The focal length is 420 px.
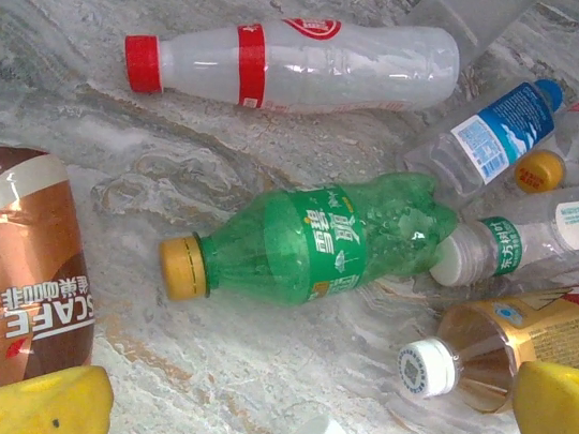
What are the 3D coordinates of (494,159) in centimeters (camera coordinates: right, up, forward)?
(13.1, 3.7, 26.4)

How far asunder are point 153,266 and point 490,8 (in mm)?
298

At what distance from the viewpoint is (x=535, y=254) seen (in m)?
0.265

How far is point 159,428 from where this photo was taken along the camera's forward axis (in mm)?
209

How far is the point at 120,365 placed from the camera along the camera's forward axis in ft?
0.692

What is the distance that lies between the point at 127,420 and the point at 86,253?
8.6 centimetres

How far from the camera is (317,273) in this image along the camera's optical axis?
20.0 centimetres

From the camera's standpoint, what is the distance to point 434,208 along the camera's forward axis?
0.764ft

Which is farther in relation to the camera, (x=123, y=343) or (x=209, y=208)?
(x=209, y=208)

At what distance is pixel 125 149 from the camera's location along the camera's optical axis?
24.2 centimetres

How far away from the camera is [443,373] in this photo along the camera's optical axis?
0.715 ft

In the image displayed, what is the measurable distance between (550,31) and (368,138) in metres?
0.271

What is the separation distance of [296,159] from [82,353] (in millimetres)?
166

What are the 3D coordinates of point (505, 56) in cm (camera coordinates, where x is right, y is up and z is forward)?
(19.9, 14.8, 38.2)

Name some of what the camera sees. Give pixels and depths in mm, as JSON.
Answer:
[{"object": "gold bottle", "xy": [514, 342], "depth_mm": 219}, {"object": "red cap", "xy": [144, 63], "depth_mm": 230}, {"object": "green bottle", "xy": [321, 240], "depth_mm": 199}, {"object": "brown coffee bottle", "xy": [20, 262], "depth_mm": 159}]

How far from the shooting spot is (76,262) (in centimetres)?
17.9

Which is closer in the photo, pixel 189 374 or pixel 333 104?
pixel 189 374

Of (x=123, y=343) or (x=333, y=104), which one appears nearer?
(x=123, y=343)
